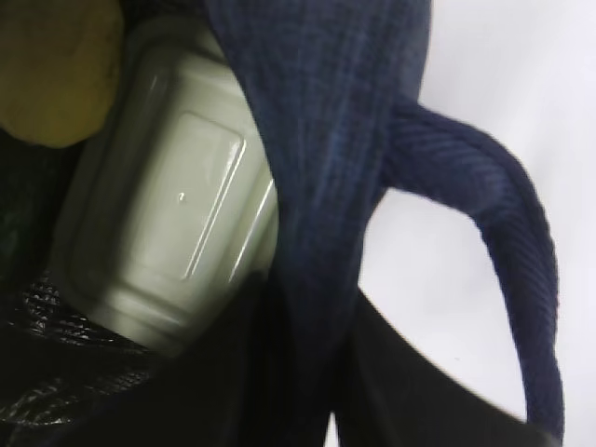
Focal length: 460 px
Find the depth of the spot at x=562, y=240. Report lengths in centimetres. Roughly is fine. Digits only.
27

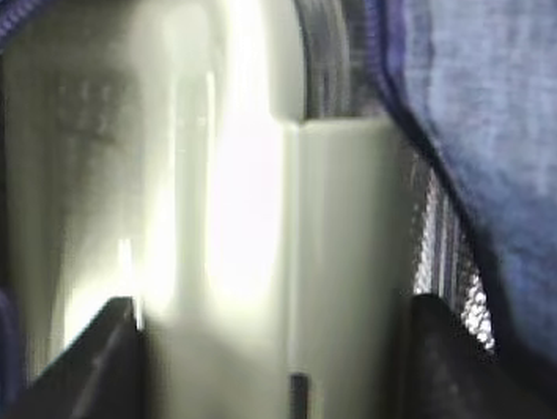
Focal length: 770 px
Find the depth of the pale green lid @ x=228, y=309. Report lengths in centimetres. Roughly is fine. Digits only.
10

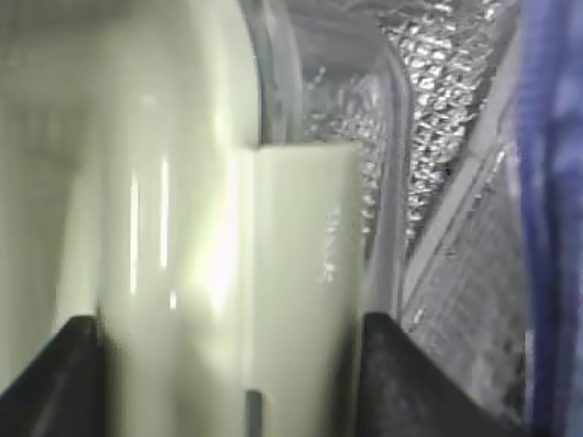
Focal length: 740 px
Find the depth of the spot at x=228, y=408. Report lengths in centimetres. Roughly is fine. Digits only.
9

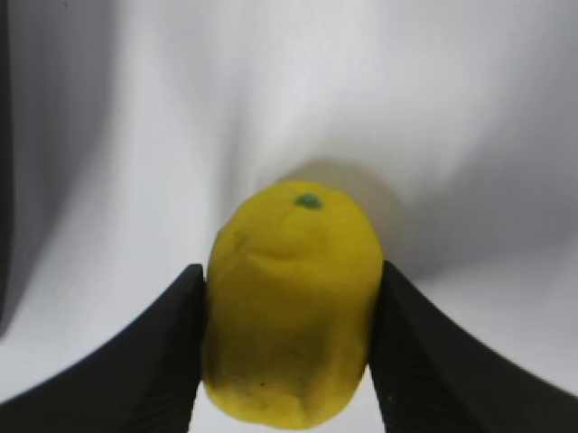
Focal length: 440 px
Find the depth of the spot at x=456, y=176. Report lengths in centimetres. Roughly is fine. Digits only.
11

